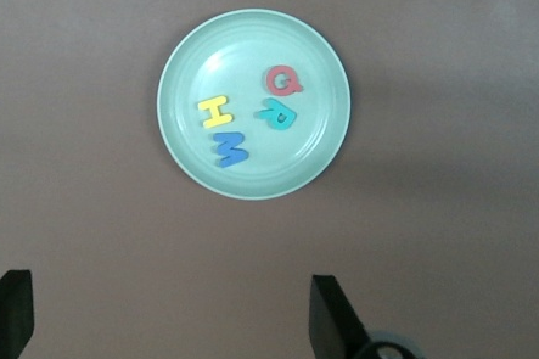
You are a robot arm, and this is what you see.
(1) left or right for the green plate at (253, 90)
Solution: Right.
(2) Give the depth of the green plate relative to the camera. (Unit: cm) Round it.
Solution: About 51 centimetres.
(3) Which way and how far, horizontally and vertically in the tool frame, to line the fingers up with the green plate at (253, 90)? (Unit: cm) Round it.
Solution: Right: 6 centimetres; up: 6 centimetres.
